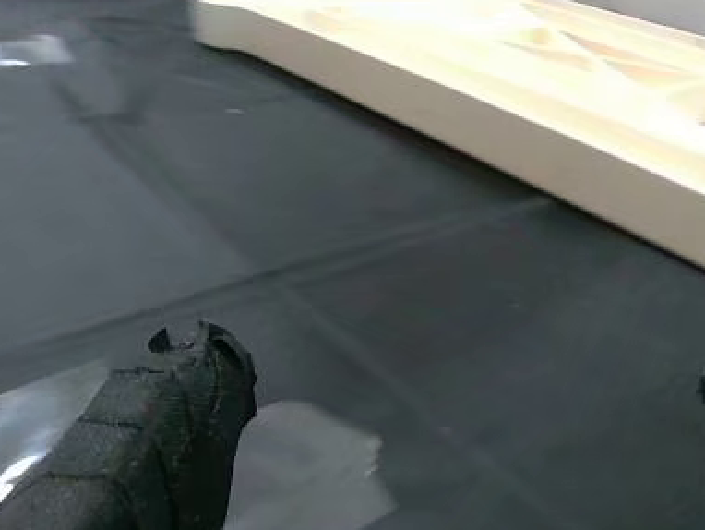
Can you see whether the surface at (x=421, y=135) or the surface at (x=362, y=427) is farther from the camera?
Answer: surface at (x=421, y=135)
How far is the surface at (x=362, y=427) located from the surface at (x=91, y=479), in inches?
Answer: 5.5
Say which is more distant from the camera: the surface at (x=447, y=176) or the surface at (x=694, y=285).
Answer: surface at (x=447, y=176)
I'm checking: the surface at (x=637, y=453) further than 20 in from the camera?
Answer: no
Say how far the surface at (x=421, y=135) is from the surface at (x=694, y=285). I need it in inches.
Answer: 6.5
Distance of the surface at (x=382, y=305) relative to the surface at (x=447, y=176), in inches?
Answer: 4.6
